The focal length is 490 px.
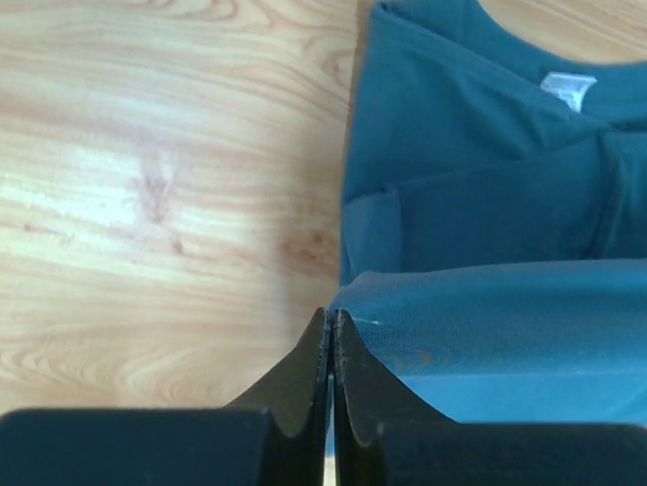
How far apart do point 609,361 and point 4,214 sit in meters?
0.29

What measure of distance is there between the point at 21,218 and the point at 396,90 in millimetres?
206

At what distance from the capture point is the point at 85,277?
10.60 inches

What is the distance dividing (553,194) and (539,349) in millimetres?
144

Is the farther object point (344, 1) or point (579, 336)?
point (344, 1)

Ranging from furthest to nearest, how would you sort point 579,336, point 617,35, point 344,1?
point 617,35 → point 344,1 → point 579,336

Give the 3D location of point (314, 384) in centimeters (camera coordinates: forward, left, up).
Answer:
(8.9, 0.2, -2.6)

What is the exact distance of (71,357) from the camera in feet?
0.93

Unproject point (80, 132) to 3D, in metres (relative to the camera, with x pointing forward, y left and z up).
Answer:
(0.245, 0.121, 0.055)

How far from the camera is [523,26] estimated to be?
10.06 inches

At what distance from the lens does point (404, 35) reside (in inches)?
9.57

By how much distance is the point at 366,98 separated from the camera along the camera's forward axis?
0.834 feet

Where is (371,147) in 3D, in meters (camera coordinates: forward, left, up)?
(0.262, -0.026, 0.051)

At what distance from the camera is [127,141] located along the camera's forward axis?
0.817ft

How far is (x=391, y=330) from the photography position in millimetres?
165

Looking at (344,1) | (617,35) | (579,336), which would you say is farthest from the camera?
(617,35)

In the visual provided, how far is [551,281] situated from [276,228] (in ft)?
0.49

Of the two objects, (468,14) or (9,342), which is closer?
(468,14)

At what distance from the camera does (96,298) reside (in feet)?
0.90

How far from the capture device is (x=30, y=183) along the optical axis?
0.818ft

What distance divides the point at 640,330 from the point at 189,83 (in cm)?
22.6

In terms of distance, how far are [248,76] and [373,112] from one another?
0.217ft
